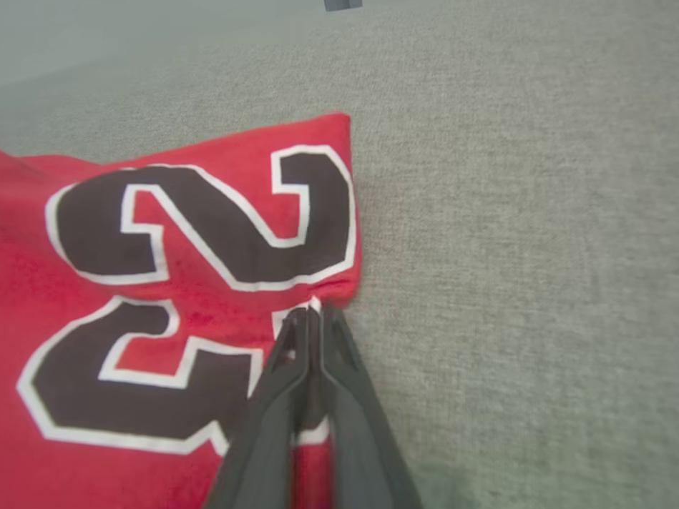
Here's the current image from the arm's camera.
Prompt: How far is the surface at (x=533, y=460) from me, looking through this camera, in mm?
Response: 72 mm

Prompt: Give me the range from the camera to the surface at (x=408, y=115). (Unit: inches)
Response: 5.8 in

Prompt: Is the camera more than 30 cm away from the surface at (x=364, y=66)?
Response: no

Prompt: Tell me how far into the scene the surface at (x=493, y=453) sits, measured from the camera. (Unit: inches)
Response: 2.9 in

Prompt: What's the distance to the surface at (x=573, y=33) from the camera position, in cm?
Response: 17.0 cm

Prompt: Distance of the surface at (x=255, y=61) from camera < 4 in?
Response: no

